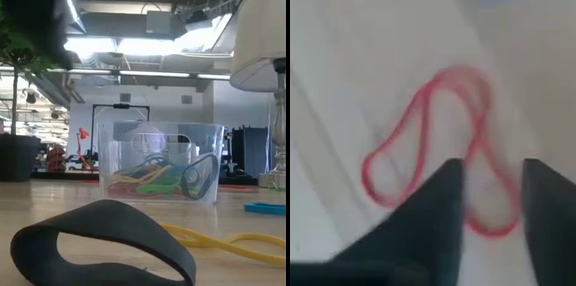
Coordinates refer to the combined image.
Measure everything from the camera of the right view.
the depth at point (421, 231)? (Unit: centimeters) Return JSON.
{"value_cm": 7}

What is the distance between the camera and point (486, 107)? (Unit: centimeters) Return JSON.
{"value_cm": 18}

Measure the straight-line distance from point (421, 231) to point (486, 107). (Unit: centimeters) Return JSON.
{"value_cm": 12}

